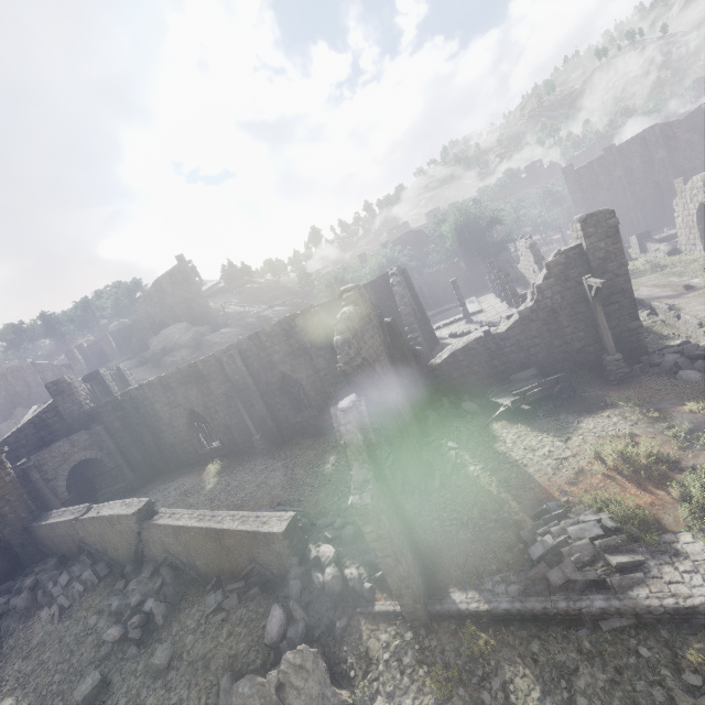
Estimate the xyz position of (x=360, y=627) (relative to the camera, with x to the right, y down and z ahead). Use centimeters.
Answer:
(23, 761, 976)

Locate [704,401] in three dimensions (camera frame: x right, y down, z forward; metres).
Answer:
(11.58, 1.61, 11.59)

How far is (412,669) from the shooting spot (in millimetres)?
8508

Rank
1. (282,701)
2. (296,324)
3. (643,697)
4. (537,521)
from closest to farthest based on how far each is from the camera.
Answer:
(643,697) < (282,701) < (537,521) < (296,324)

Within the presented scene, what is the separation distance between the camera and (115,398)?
24203mm

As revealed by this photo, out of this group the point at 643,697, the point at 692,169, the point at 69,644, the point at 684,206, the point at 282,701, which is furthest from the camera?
the point at 692,169

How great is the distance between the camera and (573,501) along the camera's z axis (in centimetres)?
1020

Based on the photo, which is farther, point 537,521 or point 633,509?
point 537,521

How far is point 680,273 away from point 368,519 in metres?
30.1

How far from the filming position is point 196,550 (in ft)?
41.8

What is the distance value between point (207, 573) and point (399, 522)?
324 inches

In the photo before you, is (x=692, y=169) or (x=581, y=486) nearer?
(x=581, y=486)

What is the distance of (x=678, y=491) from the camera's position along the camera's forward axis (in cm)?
915

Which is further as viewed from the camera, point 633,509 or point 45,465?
point 45,465

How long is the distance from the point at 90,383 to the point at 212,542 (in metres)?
21.5

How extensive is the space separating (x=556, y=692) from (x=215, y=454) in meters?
21.5

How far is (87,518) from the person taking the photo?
47.2ft

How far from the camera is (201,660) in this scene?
35.2 ft

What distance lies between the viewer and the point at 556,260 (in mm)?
16031

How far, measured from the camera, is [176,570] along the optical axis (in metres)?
13.7

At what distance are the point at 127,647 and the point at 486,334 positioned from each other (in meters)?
18.8

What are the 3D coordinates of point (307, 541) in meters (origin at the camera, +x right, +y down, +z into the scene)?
(-1.58, 6.70, 12.49)

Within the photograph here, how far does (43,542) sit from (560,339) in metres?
27.5
